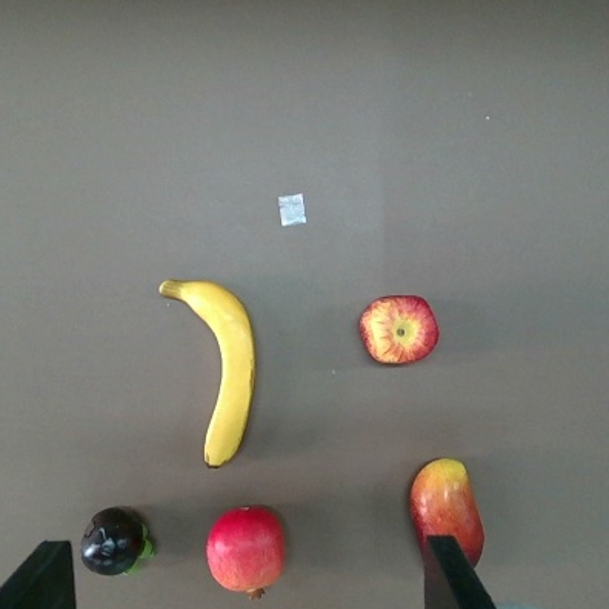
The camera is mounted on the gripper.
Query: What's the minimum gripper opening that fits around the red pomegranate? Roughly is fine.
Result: ~0.08m.
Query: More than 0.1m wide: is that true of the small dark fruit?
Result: No.
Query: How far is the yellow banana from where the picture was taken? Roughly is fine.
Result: ~0.58m.
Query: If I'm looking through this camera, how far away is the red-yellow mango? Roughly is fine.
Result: ~0.56m.
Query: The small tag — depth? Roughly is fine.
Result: ~0.60m.
